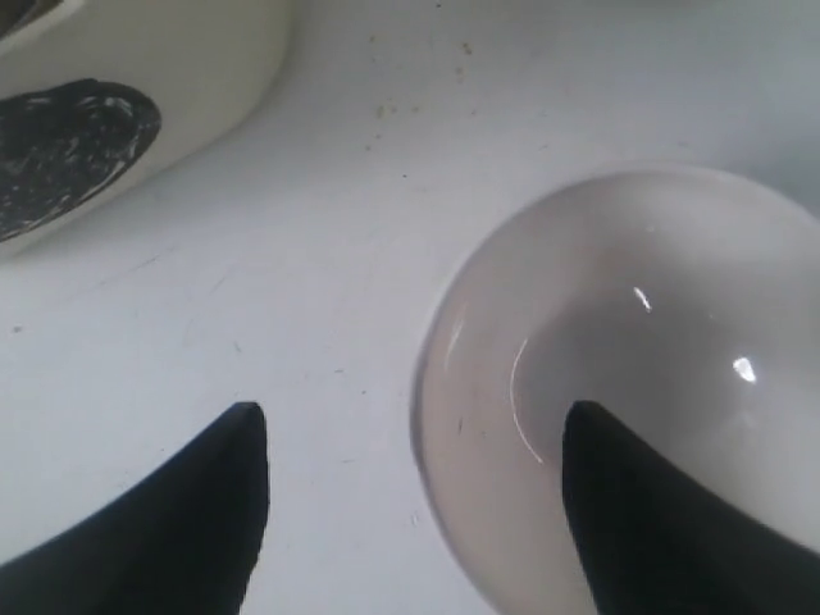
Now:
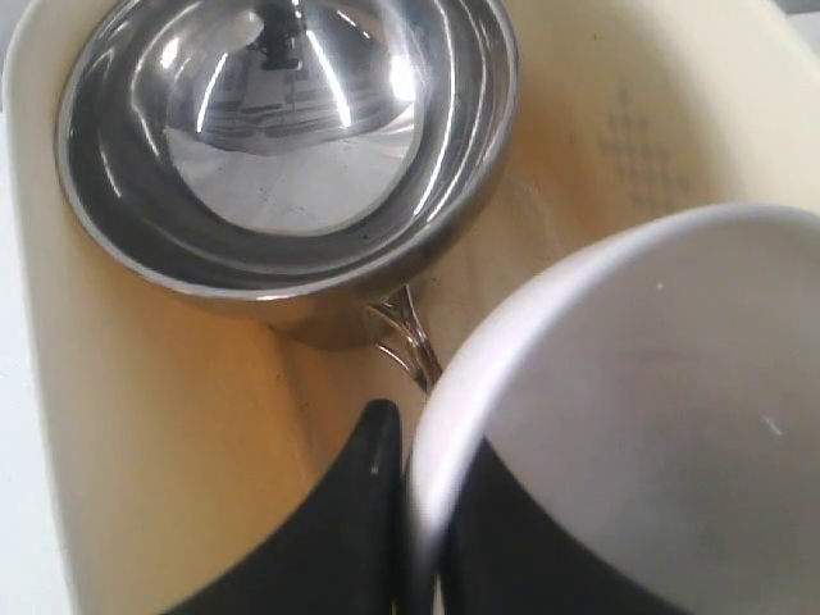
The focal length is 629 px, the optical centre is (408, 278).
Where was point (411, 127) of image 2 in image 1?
out of view
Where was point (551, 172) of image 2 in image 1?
out of view
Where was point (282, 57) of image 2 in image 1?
out of view
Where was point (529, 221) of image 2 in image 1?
out of view
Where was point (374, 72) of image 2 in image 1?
out of view
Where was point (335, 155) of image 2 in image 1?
out of view
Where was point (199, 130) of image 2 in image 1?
out of view
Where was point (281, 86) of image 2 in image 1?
out of view
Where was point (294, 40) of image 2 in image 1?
out of view
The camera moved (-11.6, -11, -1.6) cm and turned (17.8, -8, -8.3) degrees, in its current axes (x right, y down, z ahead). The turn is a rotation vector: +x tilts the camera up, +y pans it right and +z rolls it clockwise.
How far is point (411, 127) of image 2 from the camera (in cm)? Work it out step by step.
Match in image 1: out of view, so can't triangulate
Depth ≈ 17.6 cm
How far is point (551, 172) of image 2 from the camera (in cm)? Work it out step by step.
Match in image 1: out of view, so can't triangulate
Depth ≈ 28.0 cm
